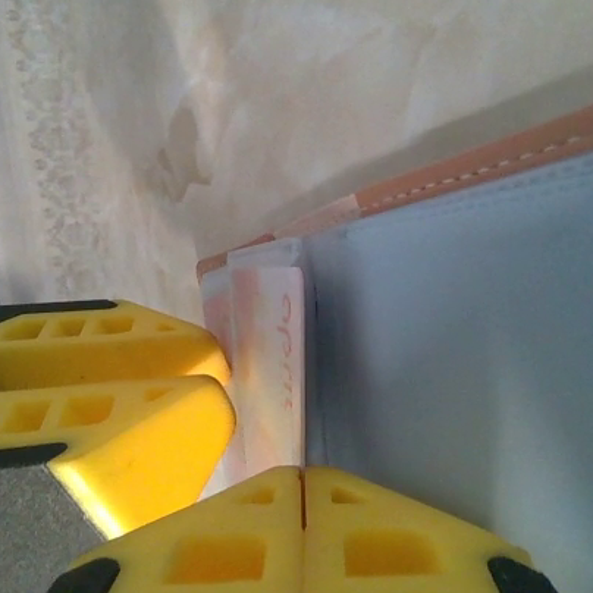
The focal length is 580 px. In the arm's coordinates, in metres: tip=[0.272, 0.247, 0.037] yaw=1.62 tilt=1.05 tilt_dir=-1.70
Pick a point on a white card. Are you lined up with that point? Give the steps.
White card: at (275, 347)
Spot straight below the gripper: (373, 469)
Error right in the picture ≈ -0.024 m
Error up in the picture ≈ 0.015 m
Picture right, in the arm's axes = (cos(yaw), sin(yaw)) = (cos(1.62), sin(1.62)) = (-0.049, 0.999)
Picture up, in the arm's axes = (-sin(yaw), cos(yaw)) = (-0.999, -0.049)
Move = error right · picture right + error up · picture up = -0.024 · (-0.049, 0.999) + 0.015 · (-0.999, -0.049) = (-0.014, -0.025) m
Target = tip + move = (0.272, 0.247) + (-0.014, -0.025) = (0.258, 0.222) m
Distance to move = √((-0.014)² + (-0.025)²) = 0.029 m
Lined up (within 0.02 m)? 0.029 ≥ 0.02, so no
